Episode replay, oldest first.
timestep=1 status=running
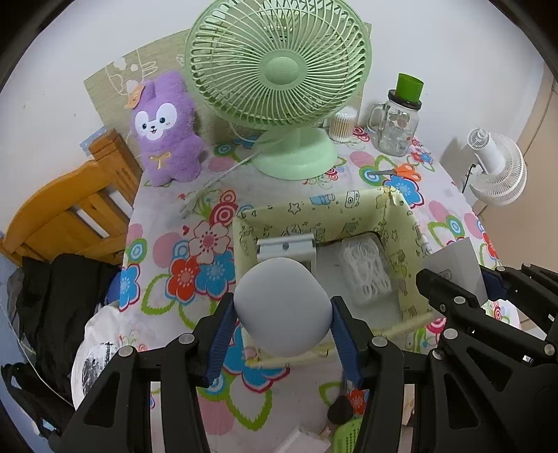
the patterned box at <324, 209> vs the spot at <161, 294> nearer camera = the patterned box at <324, 209>
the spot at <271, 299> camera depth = 105 mm
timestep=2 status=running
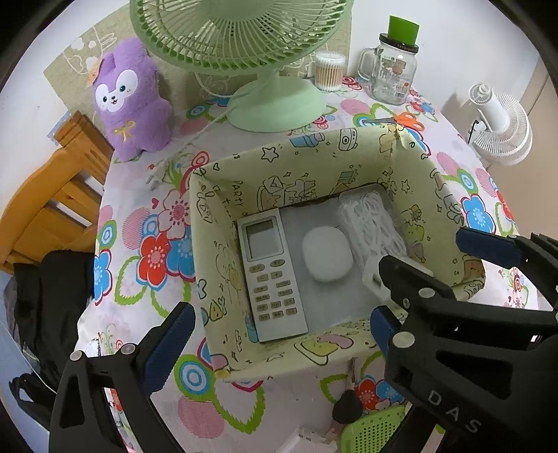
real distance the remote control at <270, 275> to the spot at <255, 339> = 57 mm
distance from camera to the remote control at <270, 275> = 187 mm
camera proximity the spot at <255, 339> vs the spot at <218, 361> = the spot at <218, 361>
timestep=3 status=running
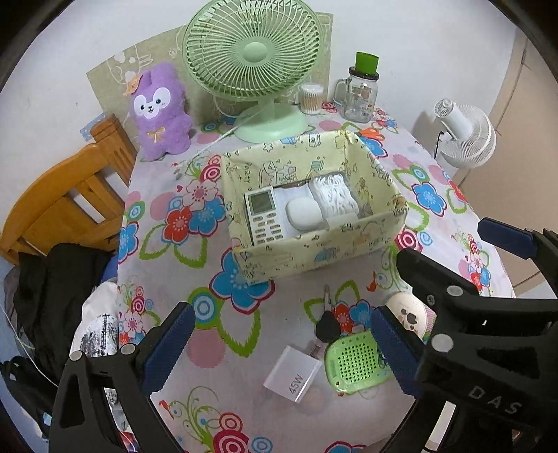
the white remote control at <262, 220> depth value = 288 mm
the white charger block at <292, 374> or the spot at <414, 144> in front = the white charger block at <292, 374>
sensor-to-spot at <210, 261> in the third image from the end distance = 300 mm
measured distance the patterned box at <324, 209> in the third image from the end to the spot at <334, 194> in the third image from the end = 19 mm
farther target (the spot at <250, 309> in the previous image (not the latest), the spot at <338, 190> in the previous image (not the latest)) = the spot at <338, 190> in the previous image (not the latest)
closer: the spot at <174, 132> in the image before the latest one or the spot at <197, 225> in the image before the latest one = the spot at <197, 225> in the image before the latest one
